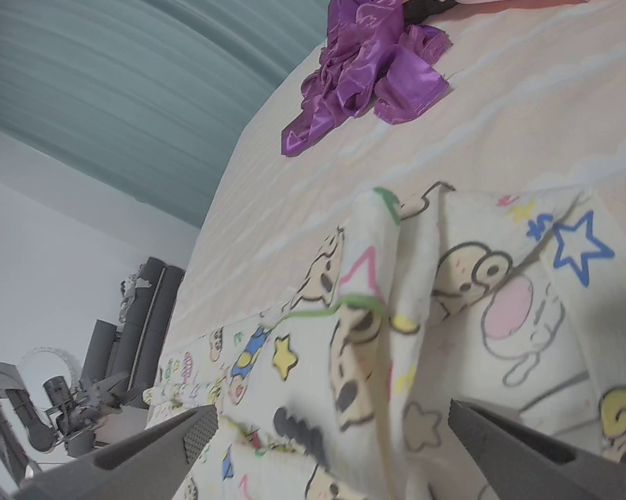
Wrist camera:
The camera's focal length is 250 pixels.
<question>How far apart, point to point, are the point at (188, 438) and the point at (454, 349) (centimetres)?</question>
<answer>11.0</answer>
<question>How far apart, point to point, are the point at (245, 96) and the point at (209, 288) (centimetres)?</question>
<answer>142.3</answer>
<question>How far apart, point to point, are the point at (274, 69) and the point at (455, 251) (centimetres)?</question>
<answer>158.5</answer>
